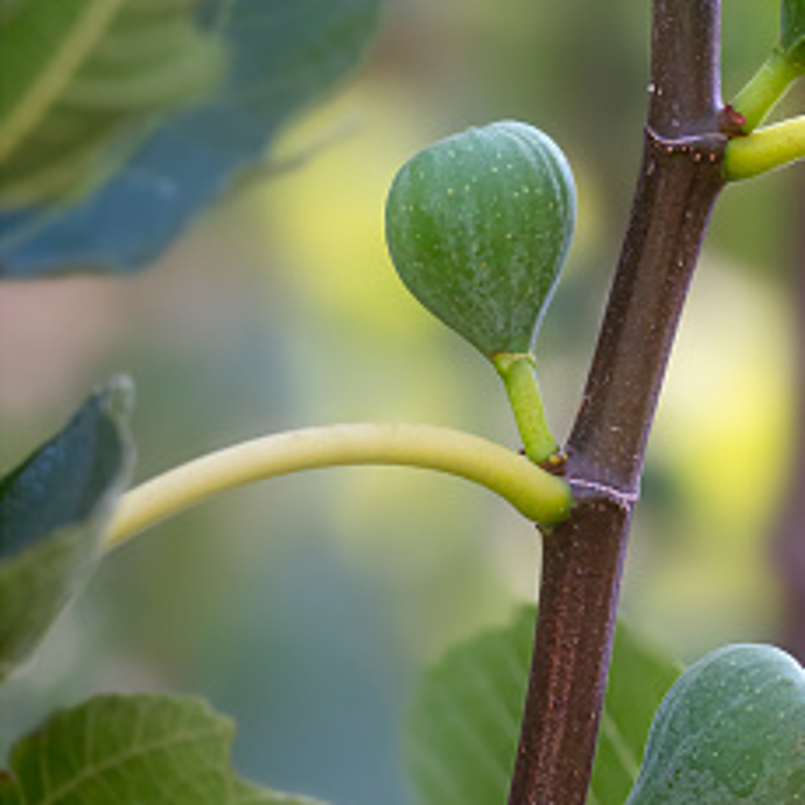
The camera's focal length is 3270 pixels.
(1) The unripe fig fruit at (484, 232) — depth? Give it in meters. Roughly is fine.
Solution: 0.48
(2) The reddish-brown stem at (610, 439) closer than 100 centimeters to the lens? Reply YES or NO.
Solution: YES
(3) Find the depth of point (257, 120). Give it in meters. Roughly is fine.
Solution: 0.56
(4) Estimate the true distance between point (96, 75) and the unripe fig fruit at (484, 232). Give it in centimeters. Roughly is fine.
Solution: 9
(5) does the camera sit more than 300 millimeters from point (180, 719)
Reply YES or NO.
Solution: YES
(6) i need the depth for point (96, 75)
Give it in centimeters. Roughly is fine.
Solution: 40
